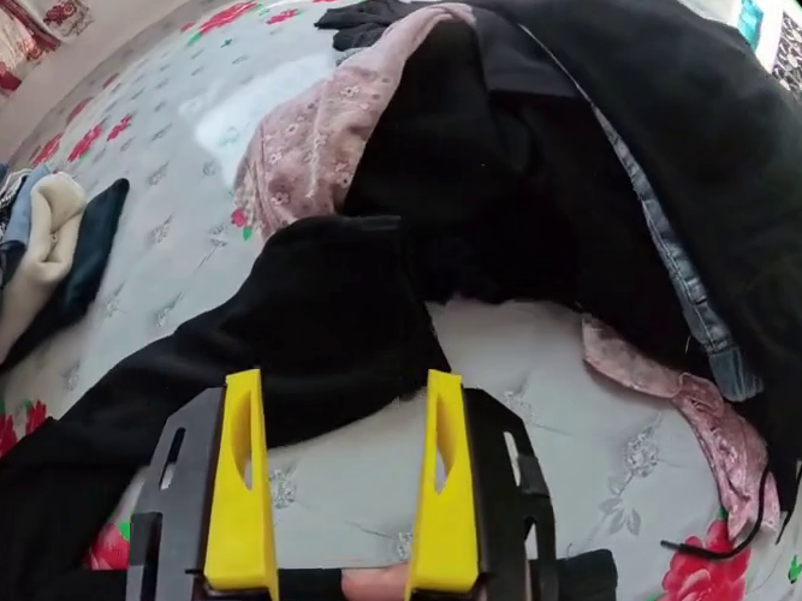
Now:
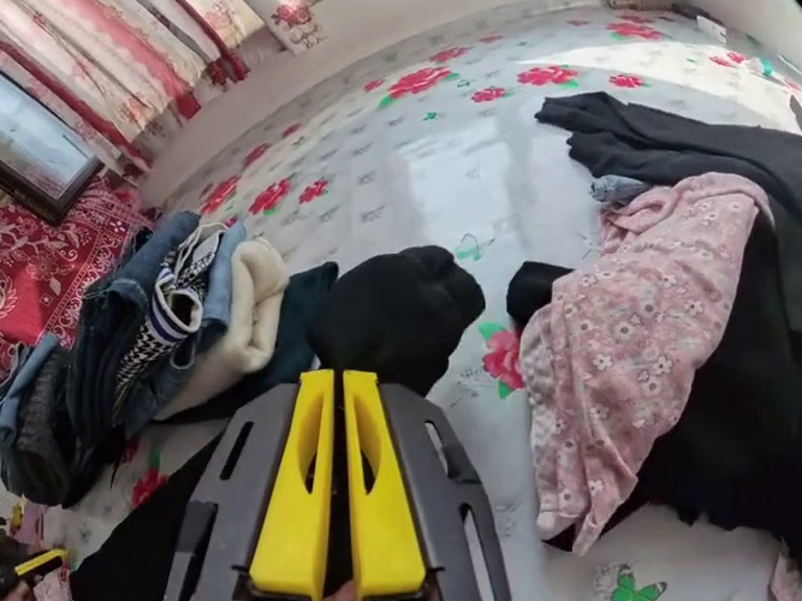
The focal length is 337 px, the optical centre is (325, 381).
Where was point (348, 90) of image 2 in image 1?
[166, 35]
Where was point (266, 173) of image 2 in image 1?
[84, 123]
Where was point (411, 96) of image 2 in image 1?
[216, 30]
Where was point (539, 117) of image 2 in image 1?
[317, 24]
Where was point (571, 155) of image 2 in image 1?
[333, 47]
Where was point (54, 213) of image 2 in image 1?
out of view
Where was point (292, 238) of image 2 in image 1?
[99, 172]
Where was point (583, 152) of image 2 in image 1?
[343, 41]
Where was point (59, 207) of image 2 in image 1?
out of view
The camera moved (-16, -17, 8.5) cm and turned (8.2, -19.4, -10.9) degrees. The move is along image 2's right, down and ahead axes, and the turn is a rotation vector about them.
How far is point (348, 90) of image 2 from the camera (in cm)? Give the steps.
Same point in image 1: (166, 35)
Lens distortion: too large to triangulate
Estimated depth: about 129.6 cm
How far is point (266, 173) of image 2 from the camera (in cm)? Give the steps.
Same point in image 1: (84, 123)
Lens distortion: too large to triangulate
Estimated depth: about 128.3 cm
